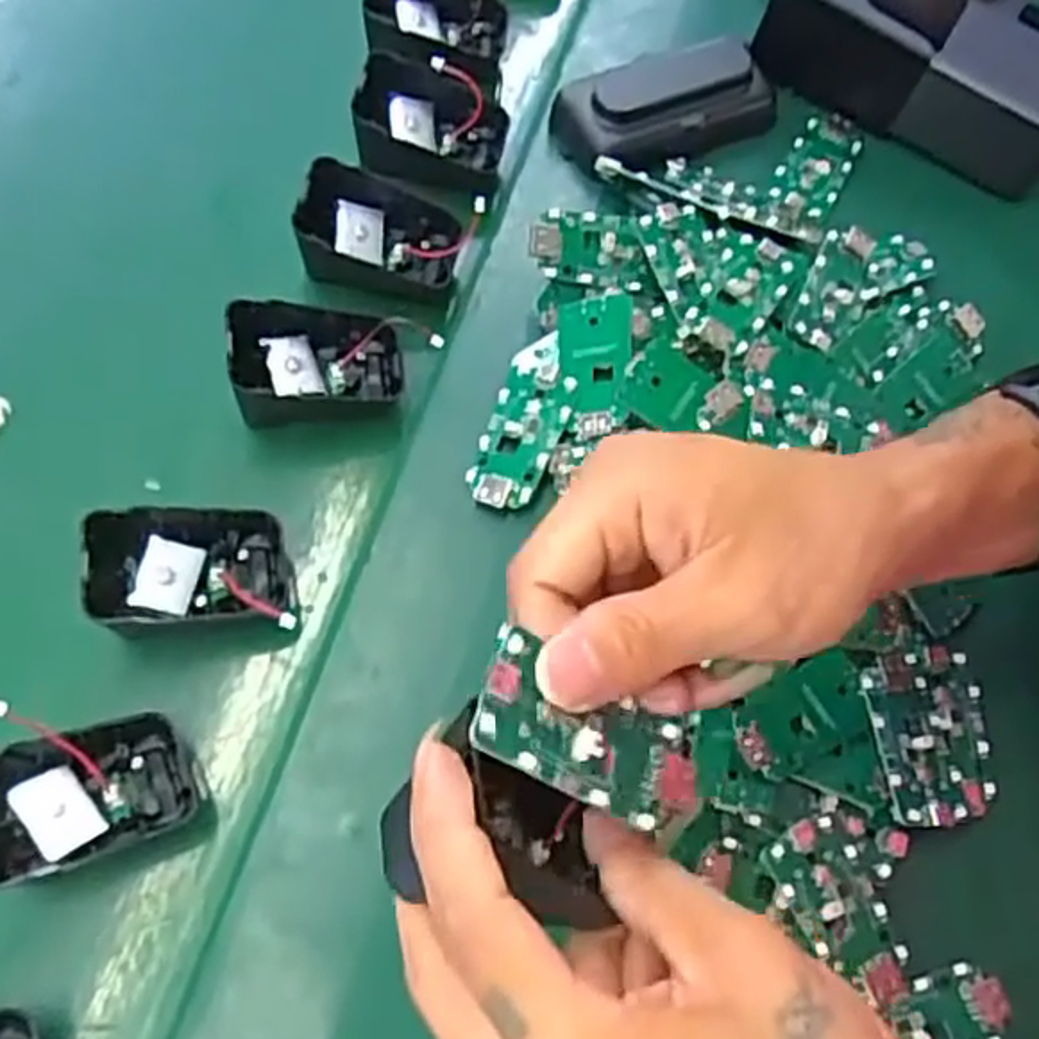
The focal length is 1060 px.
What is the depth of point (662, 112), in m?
0.49
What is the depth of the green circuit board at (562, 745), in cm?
26.2
